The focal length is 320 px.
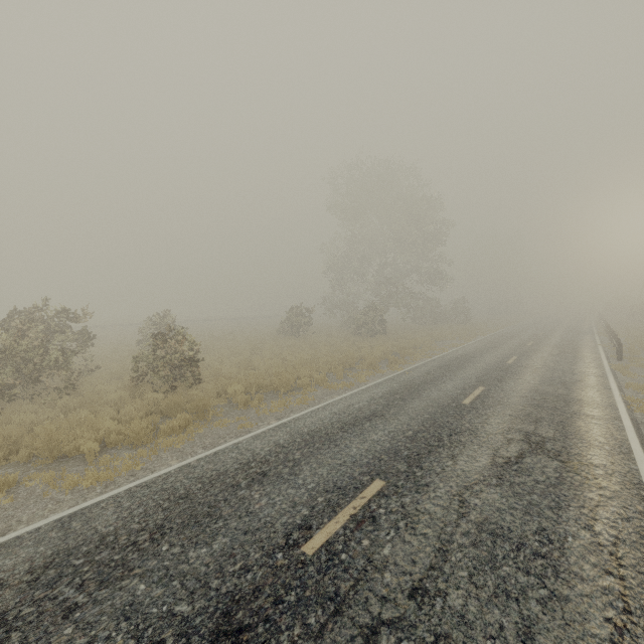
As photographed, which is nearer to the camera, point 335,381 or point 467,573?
point 467,573

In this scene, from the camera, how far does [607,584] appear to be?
3.61m

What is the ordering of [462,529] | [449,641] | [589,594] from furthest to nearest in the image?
[462,529] → [589,594] → [449,641]

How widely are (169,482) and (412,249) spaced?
3142cm

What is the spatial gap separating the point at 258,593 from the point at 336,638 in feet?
3.10

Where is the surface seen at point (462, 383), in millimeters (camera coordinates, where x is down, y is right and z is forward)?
(2272, 5153, 11820)

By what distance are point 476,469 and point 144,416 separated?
875 centimetres

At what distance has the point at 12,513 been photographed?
208 inches

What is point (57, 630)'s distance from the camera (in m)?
3.11

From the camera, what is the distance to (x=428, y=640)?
117 inches

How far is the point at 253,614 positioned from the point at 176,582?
1027 millimetres

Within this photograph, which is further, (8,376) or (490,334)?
(490,334)

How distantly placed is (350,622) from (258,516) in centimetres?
198

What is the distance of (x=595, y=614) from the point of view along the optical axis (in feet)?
10.7

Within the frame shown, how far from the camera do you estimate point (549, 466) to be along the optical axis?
6.07 metres

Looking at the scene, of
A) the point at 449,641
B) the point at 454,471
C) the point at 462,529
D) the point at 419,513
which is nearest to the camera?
the point at 449,641

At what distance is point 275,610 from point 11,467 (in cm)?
707

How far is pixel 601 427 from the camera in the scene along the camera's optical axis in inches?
313

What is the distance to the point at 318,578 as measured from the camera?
11.9 feet

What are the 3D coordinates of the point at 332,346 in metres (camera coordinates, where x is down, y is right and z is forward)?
(1.70, 0.73, 22.14)

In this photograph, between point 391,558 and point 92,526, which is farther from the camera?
point 92,526

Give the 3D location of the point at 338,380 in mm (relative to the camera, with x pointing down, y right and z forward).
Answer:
(2499, 705, 13672)
